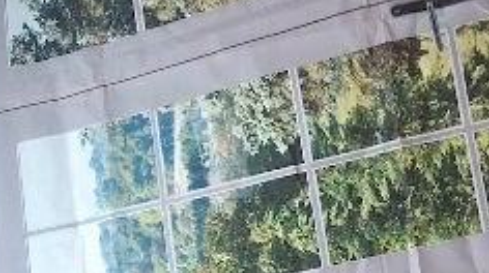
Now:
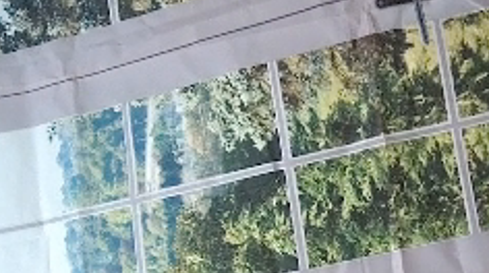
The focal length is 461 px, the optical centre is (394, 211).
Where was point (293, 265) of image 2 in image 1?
[315, 263]
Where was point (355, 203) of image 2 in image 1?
[373, 204]
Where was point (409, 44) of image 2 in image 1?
[423, 51]
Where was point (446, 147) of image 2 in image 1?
[459, 150]
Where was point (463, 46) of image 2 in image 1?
[475, 52]
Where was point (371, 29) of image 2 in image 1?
[387, 37]
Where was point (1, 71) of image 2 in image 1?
[34, 79]
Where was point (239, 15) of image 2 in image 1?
[260, 24]
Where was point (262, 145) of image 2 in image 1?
[284, 149]
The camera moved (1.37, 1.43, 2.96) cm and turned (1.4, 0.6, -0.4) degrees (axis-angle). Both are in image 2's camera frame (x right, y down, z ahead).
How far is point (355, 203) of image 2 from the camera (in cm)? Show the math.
Same point in image 1: (373, 204)
Lens distortion: small
Corrected for the turn = (373, 204) rotated by (-1.4, -0.6, 0.4) degrees = (368, 215)
Parallax in x = 368 − 355 = 13 px
Pixels from centre = 368 − 394 = -26 px
Depth = (focal length × move right − pixels from centre × move ahead) / parallax = (461 × 1.37 − (-26) × 2.96) / 13 = (631.57 − (-76.96)) / 13 = 708.53 / 13 = 54.5 cm
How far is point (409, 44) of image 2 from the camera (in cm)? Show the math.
Same point in image 1: (423, 51)
Lens distortion: small, but non-square pixels can throw off triangulation
Depth ≈ 54.4 cm
